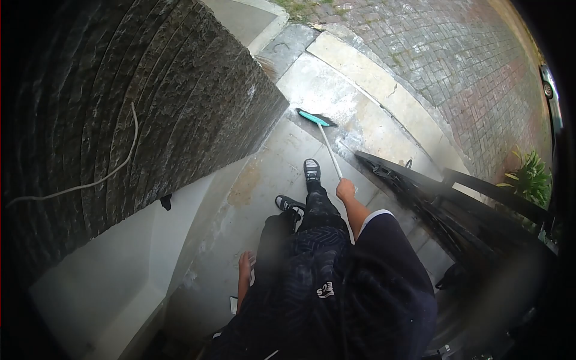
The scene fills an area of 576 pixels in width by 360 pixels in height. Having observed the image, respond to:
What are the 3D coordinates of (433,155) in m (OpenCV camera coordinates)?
(1.393, -0.185, 1.316)

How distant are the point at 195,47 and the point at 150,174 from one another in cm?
27.1

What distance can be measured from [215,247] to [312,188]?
4.124 ft

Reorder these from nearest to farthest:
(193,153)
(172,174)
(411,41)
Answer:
(172,174) → (193,153) → (411,41)

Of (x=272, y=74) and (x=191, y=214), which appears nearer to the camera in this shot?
(x=191, y=214)

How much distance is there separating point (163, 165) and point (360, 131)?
1.31m

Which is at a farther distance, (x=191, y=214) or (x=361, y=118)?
(x=361, y=118)

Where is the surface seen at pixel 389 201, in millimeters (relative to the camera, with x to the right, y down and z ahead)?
(845, 215, 1324)

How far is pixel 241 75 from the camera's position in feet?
1.39

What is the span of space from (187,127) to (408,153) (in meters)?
1.59

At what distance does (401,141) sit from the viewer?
1308mm

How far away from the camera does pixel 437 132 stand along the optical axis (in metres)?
1.27

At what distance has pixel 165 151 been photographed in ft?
1.10

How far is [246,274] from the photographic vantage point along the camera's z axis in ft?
1.96

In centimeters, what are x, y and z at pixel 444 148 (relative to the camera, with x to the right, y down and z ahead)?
(156.1, -25.9, 129.6)

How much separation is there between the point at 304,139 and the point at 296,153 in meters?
0.12

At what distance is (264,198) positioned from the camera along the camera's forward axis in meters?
1.47

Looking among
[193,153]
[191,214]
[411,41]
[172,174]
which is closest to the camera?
[172,174]

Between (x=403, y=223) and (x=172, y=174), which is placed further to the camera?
(x=403, y=223)

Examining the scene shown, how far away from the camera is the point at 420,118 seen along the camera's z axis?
1287 mm

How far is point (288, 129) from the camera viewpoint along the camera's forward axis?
1.33 m

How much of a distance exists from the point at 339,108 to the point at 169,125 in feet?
4.09

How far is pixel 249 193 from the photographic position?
146.6 centimetres
